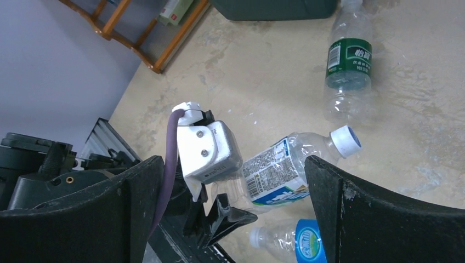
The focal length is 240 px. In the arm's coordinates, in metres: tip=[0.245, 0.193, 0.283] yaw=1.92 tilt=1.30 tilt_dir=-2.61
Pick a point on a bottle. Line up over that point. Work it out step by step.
Bottle: pixel (349, 109)
Going straight down, the gripper lands at: (296, 183)
Error right in the picture ≈ 0.054 m
Error up in the picture ≈ 0.111 m
Picture right, in the arm's axes = (cos(yaw), sin(yaw)) = (cos(1.92), sin(1.92)) = (-0.342, 0.940)
Picture up, in the arm's axes = (-sin(yaw), cos(yaw)) = (-0.940, -0.342)
Move = error right · picture right + error up · picture up = 0.054 · (-0.342, 0.940) + 0.111 · (-0.940, -0.342) = (-0.123, 0.013) m
Target = tip + move = (0.245, 0.193) + (-0.123, 0.013) = (0.122, 0.206) m
Length of the move = √((-0.123)² + 0.013²) = 0.124 m
Lined up already (within 0.02 m)? 0.124 ≥ 0.02, so no
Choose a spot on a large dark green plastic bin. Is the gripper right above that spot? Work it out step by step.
Large dark green plastic bin: pixel (270, 13)
Going straight down, the gripper lands at: (296, 183)
Error right in the picture ≈ -0.054 m
Error up in the picture ≈ 0.354 m
Picture right, in the arm's axes = (cos(yaw), sin(yaw)) = (cos(1.92), sin(1.92)) = (-0.342, 0.940)
Picture up, in the arm's axes = (-sin(yaw), cos(yaw)) = (-0.940, -0.342)
Move = error right · picture right + error up · picture up = -0.054 · (-0.342, 0.940) + 0.354 · (-0.940, -0.342) = (-0.314, -0.172) m
Target = tip + move = (0.245, 0.193) + (-0.314, -0.172) = (-0.069, 0.021) m
Length of the move = √((-0.314)² + (-0.172)²) = 0.358 m
Lined up (within 0.02 m)? 0.358 ≥ 0.02, so no
